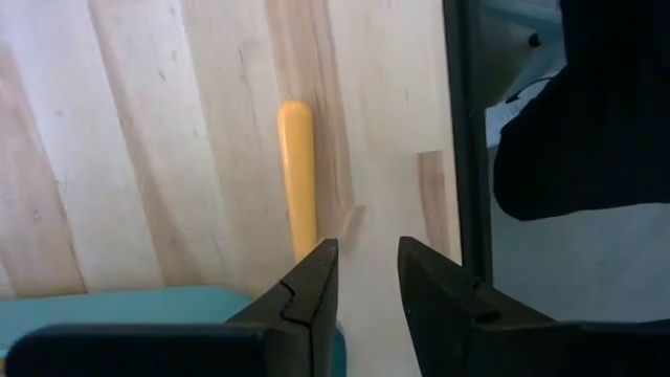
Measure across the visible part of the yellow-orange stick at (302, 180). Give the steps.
Actual size: about 1.8 cm
Edge pixels: (284, 181), (315, 180)
Size in the image = sqrt((315 - 284)^2 + (181 - 180)^2) = 31 px
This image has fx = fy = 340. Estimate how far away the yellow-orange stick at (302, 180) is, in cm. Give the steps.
Depth = focal length * actual size / size in the image = 340 * 1.8 / 31 = 19.7 cm
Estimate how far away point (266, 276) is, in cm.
21.3
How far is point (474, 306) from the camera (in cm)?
6.3
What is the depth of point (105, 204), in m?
0.20
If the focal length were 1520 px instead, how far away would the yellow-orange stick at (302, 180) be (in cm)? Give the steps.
Depth = focal length * actual size / size in the image = 1520 * 1.8 / 31 = 88.3 cm
